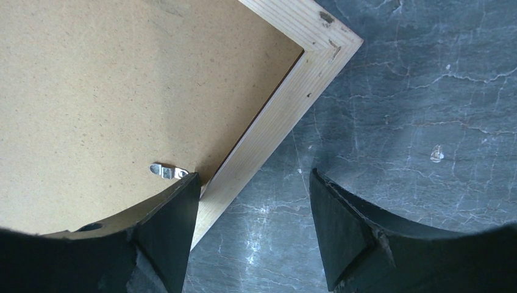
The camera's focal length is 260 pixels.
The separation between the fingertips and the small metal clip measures 49 mm.
